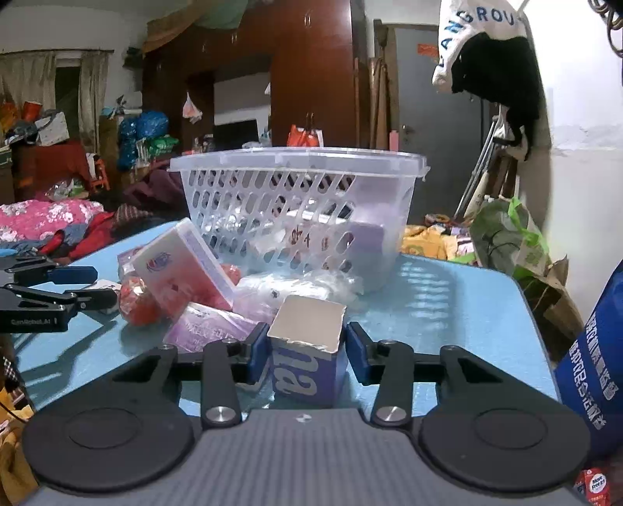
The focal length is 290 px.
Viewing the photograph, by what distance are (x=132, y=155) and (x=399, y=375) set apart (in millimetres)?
3514

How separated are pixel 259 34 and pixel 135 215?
2253mm

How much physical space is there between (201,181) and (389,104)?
8.525 feet

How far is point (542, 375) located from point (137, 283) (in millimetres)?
332

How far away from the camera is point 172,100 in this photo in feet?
8.907

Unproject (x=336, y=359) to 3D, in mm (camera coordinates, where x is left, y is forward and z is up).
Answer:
(-12, 116, -41)

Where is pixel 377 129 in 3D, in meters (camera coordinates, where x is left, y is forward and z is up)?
(-0.622, 2.392, 1.179)

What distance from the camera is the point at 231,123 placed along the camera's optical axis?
9.463 feet

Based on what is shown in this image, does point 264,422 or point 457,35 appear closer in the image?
point 264,422

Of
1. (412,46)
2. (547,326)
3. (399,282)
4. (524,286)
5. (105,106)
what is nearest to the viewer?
(399,282)

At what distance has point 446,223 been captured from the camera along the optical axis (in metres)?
1.510

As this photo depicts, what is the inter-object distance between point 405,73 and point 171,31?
2.702 meters

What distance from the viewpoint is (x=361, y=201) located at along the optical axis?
0.750ft

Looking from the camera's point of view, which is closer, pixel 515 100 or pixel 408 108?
pixel 515 100

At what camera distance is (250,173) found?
0.851ft

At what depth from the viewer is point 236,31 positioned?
213.5cm

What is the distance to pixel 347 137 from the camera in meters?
2.213

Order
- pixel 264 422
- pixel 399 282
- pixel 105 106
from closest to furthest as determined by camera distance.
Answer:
pixel 264 422 < pixel 399 282 < pixel 105 106

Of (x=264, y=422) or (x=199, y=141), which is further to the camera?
(x=199, y=141)

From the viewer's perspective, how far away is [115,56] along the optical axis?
2.532m

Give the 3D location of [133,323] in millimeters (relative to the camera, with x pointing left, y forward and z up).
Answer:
(146, 206, -52)

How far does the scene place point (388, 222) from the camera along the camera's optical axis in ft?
0.793

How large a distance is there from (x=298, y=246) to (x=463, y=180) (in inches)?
99.46
